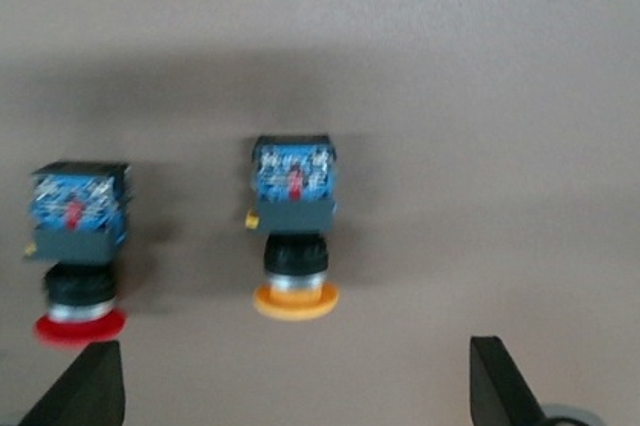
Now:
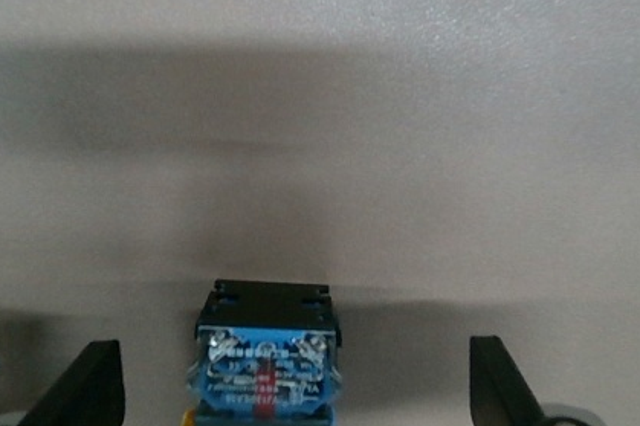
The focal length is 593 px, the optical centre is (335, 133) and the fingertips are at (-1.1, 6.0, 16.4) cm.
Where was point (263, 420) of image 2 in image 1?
[295, 201]
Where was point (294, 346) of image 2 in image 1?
[309, 157]
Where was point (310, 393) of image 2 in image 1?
[320, 184]
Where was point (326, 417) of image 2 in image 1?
[330, 199]
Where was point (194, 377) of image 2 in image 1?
[254, 180]
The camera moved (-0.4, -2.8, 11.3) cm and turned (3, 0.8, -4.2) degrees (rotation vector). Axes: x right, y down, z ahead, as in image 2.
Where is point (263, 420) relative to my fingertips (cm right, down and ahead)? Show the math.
In image 1: (295, 201)
Lens distortion: small
With the camera's turn undone = (295, 201) rotated by (-3, -0.8, 4.2) degrees = (280, 229)
Disparity in y = 229 - 420 = -191 px
Pixels from centre = 229 - 133 = 96 px
Depth = (focal length × move down - pixels from centre × move ahead) / disparity = (593 × (-2.8) - 96 × 11.3) / (-191) = (-1660.4 - 1084.8) / (-191) = -2745.2 / (-191) = 14.4 cm
Right of the camera = (x - centre x) × depth / focal length = (263 - 335) × 14.4 / 593 = -1.7 cm
Down from the camera = (y - centre y) × depth / focal length = (420 - 133) × 14.4 / 593 = 7.0 cm
Offset = (right, down, depth) - fingertips = (-1.7, 7.0, 14.4) - (-1.1, 6.0, 16.4) = (-0.6, 1.0, -2.0) cm
Is that point where the fingertips would close? yes
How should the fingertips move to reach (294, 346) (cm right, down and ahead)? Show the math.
In image 1: (309, 157)
Lens distortion: small
With the camera's turn undone = (309, 157) rotated by (-3, -0.8, 4.2) degrees = (298, 186)
Disparity in y = 186 - 346 = -160 px
Pixels from centre = 186 - 133 = 53 px
Depth = (focal length × move down - pixels from centre × move ahead) / disparity = (593 × (-2.8) - 53 × 11.3) / (-160) = (-1660.4 - 598.9) / (-160) = -2259.3 / (-160) = 14.1 cm
Right of the camera = (x - centre x) × depth / focal length = (294 - 335) × 14.1 / 593 = -1.0 cm
Down from the camera = (y - centre y) × depth / focal length = (346 - 133) × 14.1 / 593 = 5.1 cm
Offset = (right, down, depth) - fingertips = (-1.0, 5.1, 14.1) - (-1.1, 6.0, 16.4) = (0.1, -0.9, -2.3) cm
Is that point where the fingertips would close? maybe
